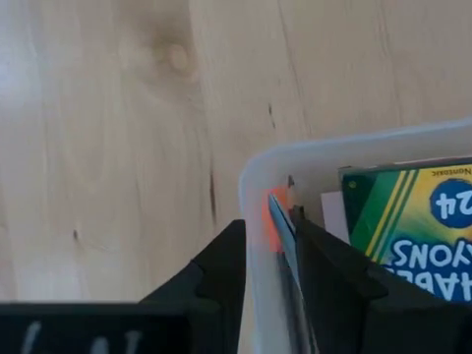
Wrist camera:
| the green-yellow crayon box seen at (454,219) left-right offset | right: 2.3 inches |
